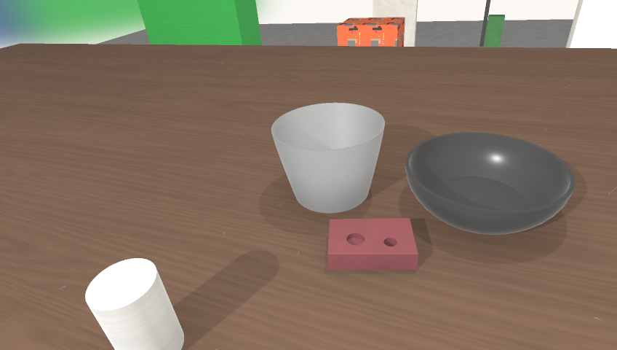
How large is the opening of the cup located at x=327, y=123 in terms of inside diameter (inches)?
3.7

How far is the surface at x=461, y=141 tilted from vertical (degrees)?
9

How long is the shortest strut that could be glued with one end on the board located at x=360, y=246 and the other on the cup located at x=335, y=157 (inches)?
0.9

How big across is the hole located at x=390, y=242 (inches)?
0.4

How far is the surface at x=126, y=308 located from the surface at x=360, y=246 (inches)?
5.9

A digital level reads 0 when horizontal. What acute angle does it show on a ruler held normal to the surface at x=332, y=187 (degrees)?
11

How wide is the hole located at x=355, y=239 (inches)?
0.5

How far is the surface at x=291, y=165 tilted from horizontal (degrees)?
79

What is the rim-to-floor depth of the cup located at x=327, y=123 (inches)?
2.6

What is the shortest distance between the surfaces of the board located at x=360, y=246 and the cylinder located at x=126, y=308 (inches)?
4.1

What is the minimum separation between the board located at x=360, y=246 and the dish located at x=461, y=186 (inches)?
0.6

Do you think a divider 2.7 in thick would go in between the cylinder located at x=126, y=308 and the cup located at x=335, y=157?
Yes.

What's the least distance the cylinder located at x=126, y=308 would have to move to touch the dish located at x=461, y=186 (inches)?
7.4

